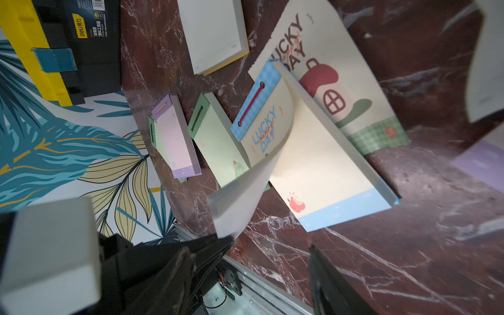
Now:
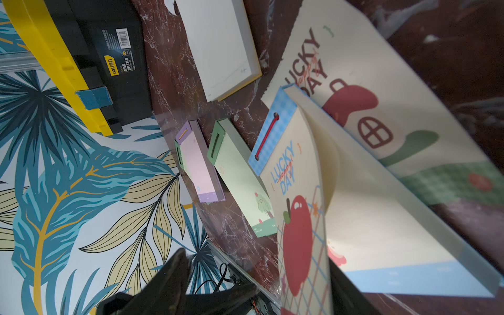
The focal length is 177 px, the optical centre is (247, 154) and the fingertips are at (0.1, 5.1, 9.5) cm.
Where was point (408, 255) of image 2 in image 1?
[346, 191]
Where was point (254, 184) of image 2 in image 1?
[233, 153]
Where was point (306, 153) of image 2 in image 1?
[286, 114]
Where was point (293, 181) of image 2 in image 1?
[273, 138]
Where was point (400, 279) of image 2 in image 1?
[340, 211]
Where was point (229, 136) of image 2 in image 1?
[213, 108]
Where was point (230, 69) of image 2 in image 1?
[221, 43]
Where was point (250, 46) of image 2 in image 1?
[242, 24]
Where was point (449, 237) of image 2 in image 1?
[370, 173]
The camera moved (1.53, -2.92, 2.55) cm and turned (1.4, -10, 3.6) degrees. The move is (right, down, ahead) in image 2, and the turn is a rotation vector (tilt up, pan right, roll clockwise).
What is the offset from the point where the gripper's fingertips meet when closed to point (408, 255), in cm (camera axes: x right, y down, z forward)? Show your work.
Match in image 1: (346, 191)
Lens distortion: small
Corrected for the turn = (346, 191) rotated by (-1.4, 10, -3.6) degrees = (395, 192)
Parallax in y = 192 - 255 = -63 px
Pixels from centre = 192 - 154 = 38 px
Depth = (focal length * move down - pixels from centre * move ahead) / parallax = (177 * (-2.92) - 38 * 2.55) / (-63) = (-516.84 - 96.9) / (-63) = -613.74 / (-63) = 9.7 cm
Right of the camera ~ 8.9 cm
Down from the camera ~ 5.2 cm
From the fingertips = (right, down, depth) - fingertips = (8.9, 5.2, 9.7) - (0.1, 5.1, 9.5) = (8.8, 0.1, 0.2) cm
Would closing now pinch that exact spot? no
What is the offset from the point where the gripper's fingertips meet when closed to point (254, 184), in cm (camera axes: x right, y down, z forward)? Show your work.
Match in image 1: (233, 153)
Lens distortion: small, but non-square pixels can throw off triangulation
Depth ~ 21.2 cm
Right of the camera ~ 0.8 cm
Down from the camera ~ 3.3 cm
From the fingertips = (right, down, depth) - fingertips = (0.8, 3.3, 21.2) - (0.1, 5.1, 9.5) = (0.7, -1.8, 11.7) cm
Would closing now pinch that exact spot? no
